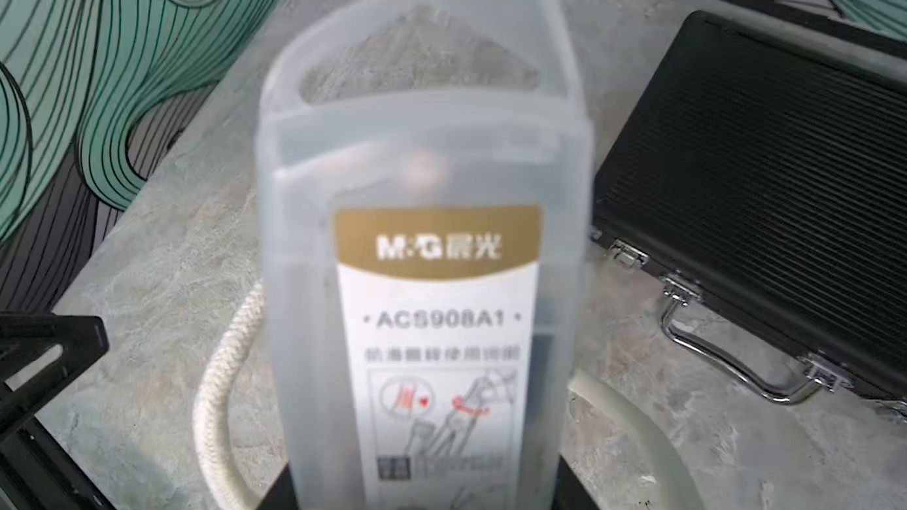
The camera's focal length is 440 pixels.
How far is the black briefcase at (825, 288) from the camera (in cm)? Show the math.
Physical size ≈ 25.6 cm
Opposite edges: (785, 403), (898, 83)
Size in the image = √((898 − 785)² + (403 − 83)²) = 339 px
Depth = focal length × physical size ÷ size in the image = 440 × 25.6 ÷ 339 = 33.2 cm
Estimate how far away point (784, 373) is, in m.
0.347
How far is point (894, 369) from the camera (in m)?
0.296
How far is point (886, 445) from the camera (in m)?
0.324
